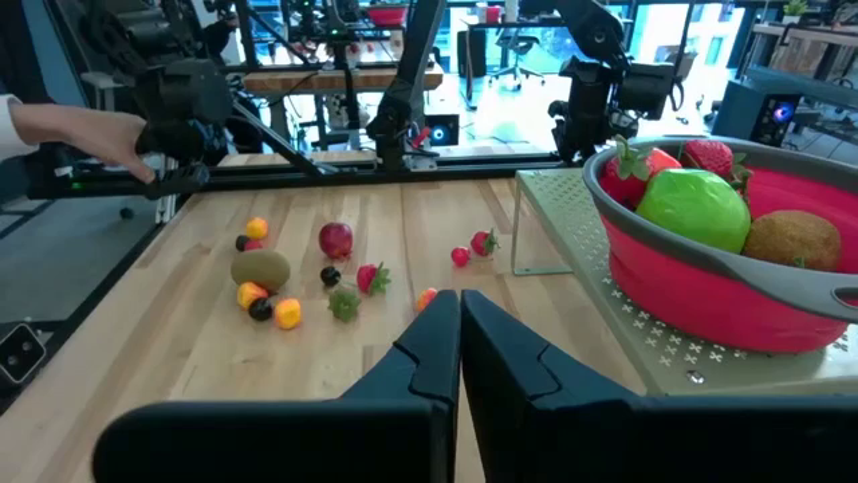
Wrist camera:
Determine the vector, in centimetres, from the camera's origin to the green apple, with components along x right, y up, z forward.
16.5, 2.3, 27.0
pos of the kiwi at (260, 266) relative to cam, x right, y up, z forward, in centimetres
-19.6, -3.0, 51.4
